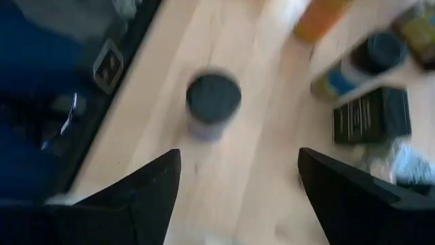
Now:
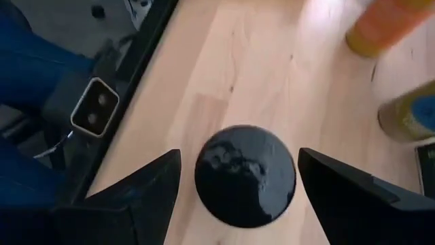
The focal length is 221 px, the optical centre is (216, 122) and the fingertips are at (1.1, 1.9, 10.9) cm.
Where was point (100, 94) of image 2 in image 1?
[111, 56]
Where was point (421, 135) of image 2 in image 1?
[334, 97]
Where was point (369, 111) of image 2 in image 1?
[305, 81]
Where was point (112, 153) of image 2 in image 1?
[112, 112]
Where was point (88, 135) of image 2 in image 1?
[100, 89]
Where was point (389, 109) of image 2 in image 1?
[318, 80]
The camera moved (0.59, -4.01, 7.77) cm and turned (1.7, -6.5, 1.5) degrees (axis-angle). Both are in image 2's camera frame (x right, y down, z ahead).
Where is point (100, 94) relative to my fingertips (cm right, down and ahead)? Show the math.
Match in image 1: (111, 56)
Lens distortion: small
With the camera's turn undone = (111, 56) rotated by (-1.7, 6.5, -1.5) degrees = (139, 68)
Shift in x = 139 - 100 = 39 px
Pixels from centre = 139 - 216 = -77 px
Depth = (focal length · move right - pixels from centre · move ahead) / shift = (221 · 0.59 - (-77) · 7.77) / 39 = (130.39 - (-598.29)) / 39 = 728.68 / 39 = 18.7 cm
Right of the camera = (x - centre x) · depth / focal length = (100 - 216) · 18.7 / 221 = -9.8 cm
Down from the camera = (y - centre y) · depth / focal length = (94 - 122) · 18.7 / 221 = -2.4 cm
From the fingertips = (right, down, depth) - fingertips = (-9.8, -2.4, 18.7) - (1.1, 1.9, 10.9) = (-10.9, -4.3, 7.8) cm
Is that point where the fingertips would close? no
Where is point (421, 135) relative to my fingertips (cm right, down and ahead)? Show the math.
Match in image 1: (334, 97)
Lens distortion: small
With the camera's turn undone = (334, 97) rotated by (-1.7, 6.5, -1.5) degrees = (367, 98)
Shift in x = 367 - 421 = -54 px
Pixels from centre = 367 - 216 = 151 px
Depth = (focal length · move right - pixels from centre · move ahead) / shift = (221 · 0.59 - 151 · 7.77) / (-54) = (130.39 - 1173.27) / (-54) = -1042.88 / (-54) = 19.3 cm
Right of the camera ≈ 18.1 cm
Down from the camera ≈ 1.2 cm
From the fingertips = (right, down, depth) - fingertips = (18.1, 1.2, 19.3) - (1.1, 1.9, 10.9) = (17.0, -0.7, 8.4) cm
Is that point where the fingertips would close? no
